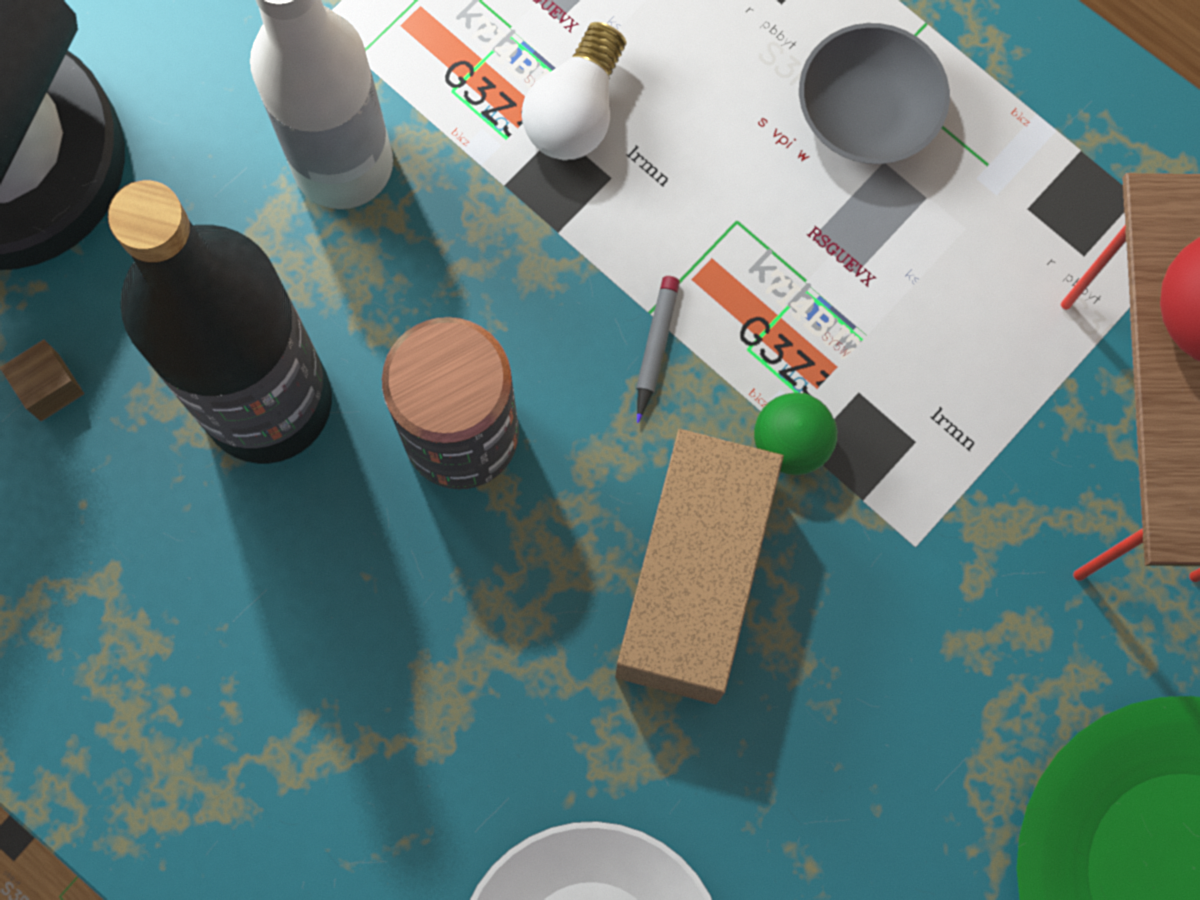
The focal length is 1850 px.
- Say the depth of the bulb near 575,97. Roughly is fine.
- Roughly 1.05 m.
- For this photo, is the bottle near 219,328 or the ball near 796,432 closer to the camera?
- The bottle.
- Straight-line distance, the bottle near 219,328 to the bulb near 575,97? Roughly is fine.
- Roughly 0.30 m.
